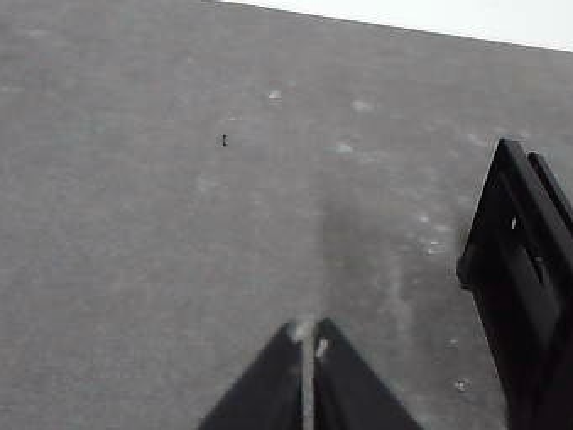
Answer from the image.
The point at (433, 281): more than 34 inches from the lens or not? no
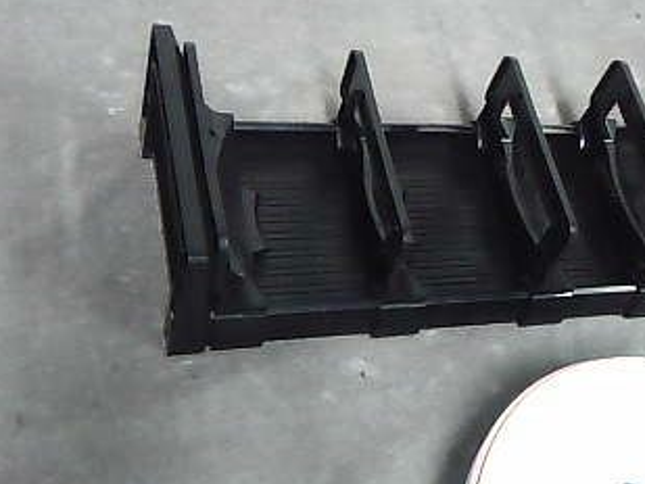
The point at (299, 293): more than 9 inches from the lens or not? yes
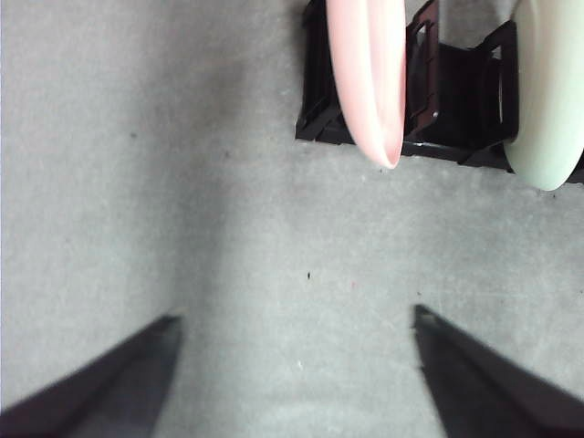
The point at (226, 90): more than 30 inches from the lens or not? no
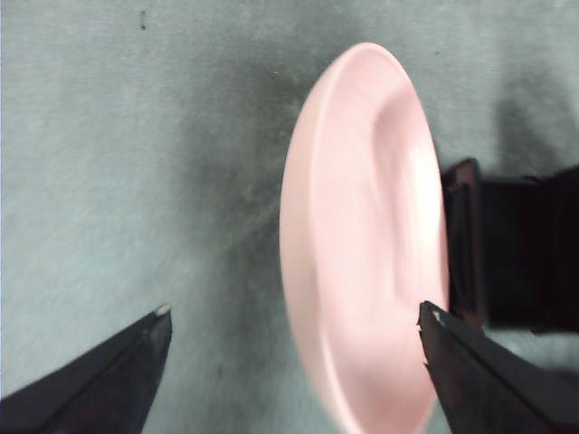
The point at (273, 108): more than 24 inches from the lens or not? no
